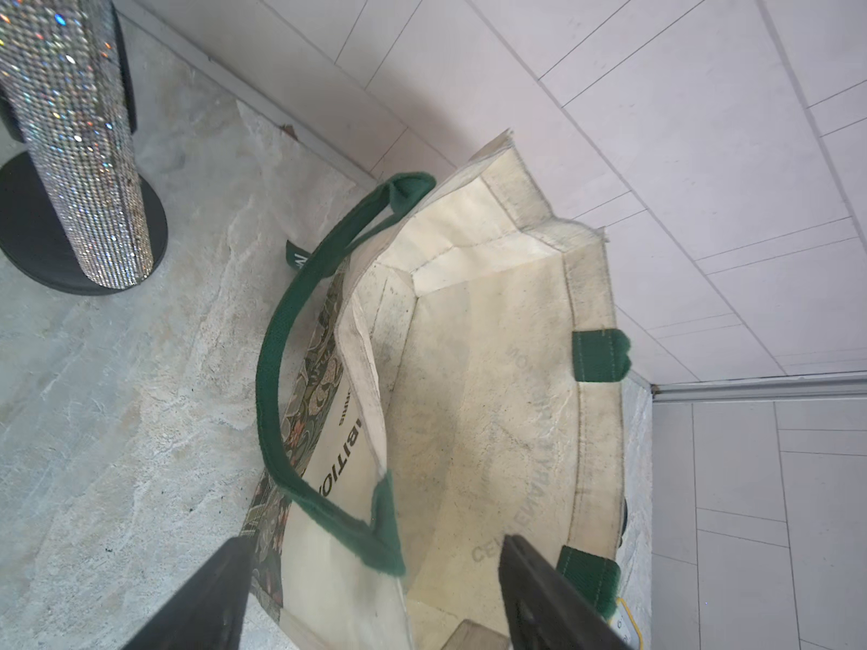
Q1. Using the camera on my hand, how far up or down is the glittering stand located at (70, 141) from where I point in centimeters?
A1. Up 8.8 cm.

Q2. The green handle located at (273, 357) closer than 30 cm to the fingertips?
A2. Yes.

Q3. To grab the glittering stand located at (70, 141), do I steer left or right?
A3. Left.

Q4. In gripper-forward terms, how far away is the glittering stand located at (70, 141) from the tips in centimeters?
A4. 8.9 cm.

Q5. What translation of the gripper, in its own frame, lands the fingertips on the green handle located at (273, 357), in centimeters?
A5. Left 7.7 cm, down 4.1 cm, forward 16.1 cm.

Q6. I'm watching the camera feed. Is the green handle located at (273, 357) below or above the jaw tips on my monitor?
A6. Above.

